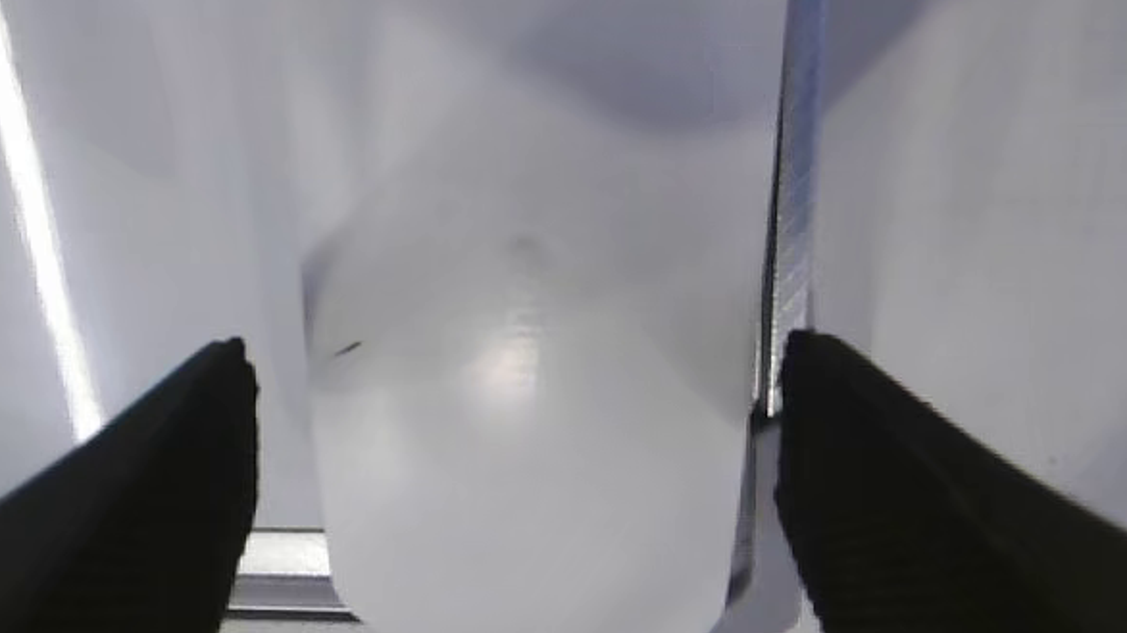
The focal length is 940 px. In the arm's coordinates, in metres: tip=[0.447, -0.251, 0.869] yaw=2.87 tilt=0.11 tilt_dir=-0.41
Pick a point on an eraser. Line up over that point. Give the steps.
Eraser: pixel (537, 214)
Spot straight below the gripper: (518, 357)
Offset right in the image ≈ 0.002 m
Offset up in the image ≈ 0.021 m
Image right, in the arm's axes = (cos(yaw), sin(yaw)) = (cos(2.87), sin(2.87)) = (-0.963, 0.268)
Image up, in the arm's axes = (-sin(yaw), cos(yaw)) = (-0.268, -0.963)
Move = offset right × image right + offset up × image up = 0.002 × (-0.963, 0.268) + 0.021 × (-0.268, -0.963) = (-0.008, -0.020) m
Goal = tip + move = (0.447, -0.251) + (-0.008, -0.020) = (0.439, -0.271) m
Length of the move = √((-0.008)² + (-0.020)²) = 0.022 m
Lined up already (within 0.02 m)? 0.022 ≥ 0.02, so no
